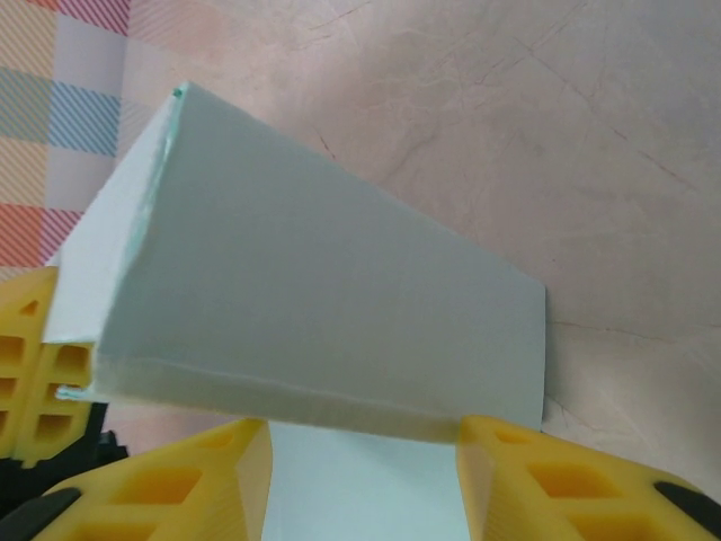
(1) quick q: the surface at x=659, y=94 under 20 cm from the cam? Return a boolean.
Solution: true
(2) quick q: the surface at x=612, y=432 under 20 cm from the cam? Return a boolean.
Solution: true
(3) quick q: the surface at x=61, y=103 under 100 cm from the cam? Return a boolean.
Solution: true
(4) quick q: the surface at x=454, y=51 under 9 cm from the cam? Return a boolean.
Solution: false
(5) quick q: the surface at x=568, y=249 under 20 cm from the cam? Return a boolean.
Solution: true
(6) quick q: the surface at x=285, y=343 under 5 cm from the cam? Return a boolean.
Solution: false
